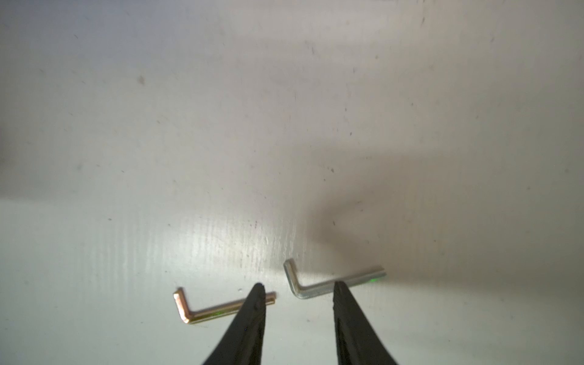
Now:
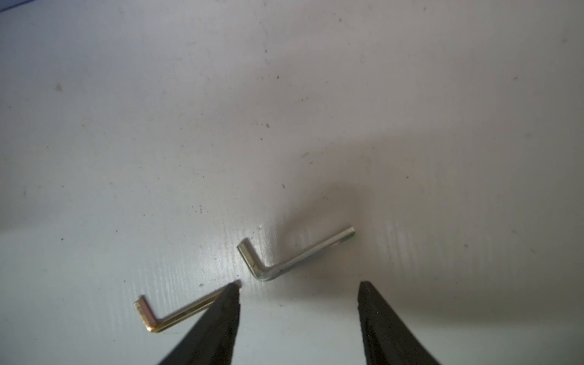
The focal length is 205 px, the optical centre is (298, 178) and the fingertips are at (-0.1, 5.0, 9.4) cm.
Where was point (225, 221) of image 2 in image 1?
[276, 240]
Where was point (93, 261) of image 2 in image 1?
[138, 247]
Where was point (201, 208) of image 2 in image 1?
[256, 224]
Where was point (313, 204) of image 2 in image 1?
[356, 244]
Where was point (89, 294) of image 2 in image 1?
[126, 276]
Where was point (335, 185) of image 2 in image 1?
[377, 233]
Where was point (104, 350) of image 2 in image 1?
[129, 330]
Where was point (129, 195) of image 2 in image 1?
[189, 196]
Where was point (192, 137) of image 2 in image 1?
[263, 160]
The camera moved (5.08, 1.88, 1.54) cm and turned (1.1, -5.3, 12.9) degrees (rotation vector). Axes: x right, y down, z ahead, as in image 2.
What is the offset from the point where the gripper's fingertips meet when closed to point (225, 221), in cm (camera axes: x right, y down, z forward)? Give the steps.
Same point in image 1: (276, 240)
Lens distortion: small
With the camera's turn undone = (276, 240) rotated by (-1.1, 5.3, -12.9) degrees = (310, 245)
Shift in x = 310 - 225 = 85 px
Pixels from centre = 310 - 298 = 12 px
Depth = (focal length * move right - pixels from centre * move ahead) / shift = (205 * 5.08 - 12 * 1.54) / 85 = (1041.4 - 18.48) / 85 = 1022.92 / 85 = 12.0 cm
Right of the camera = (x - centre x) * depth / focal length = (225 - 298) * 12.0 / 205 = -4.3 cm
Down from the camera = (y - centre y) * depth / focal length = (221 - 178) * 12.0 / 205 = 2.5 cm
From the fingertips = (right, down, depth) - fingertips = (-4.3, 2.5, 12.0) - (-0.1, 5.0, 9.4) = (-4.2, -2.5, 2.6) cm
Would the fingertips close on that exact spot? no
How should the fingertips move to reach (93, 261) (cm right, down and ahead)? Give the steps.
Same point in image 1: (138, 247)
Lens distortion: small
With the camera's turn undone = (138, 247) rotated by (-1.1, 5.3, -12.9) degrees = (184, 277)
Shift in x = 184 - 93 = 91 px
Pixels from centre = 184 - 298 = -114 px
Depth = (focal length * move right - pixels from centre * move ahead) / shift = (205 * 5.08 - (-114) * 1.54) / 91 = (1041.4 - (-175.56)) / 91 = 1216.96 / 91 = 13.4 cm
Right of the camera: about -13.4 cm
Down from the camera: about 5.1 cm
From the fingertips = (right, down, depth) - fingertips = (-13.4, 5.1, 13.4) - (-0.1, 5.0, 9.4) = (-13.3, 0.1, 4.0) cm
Would the fingertips close on that exact spot? no
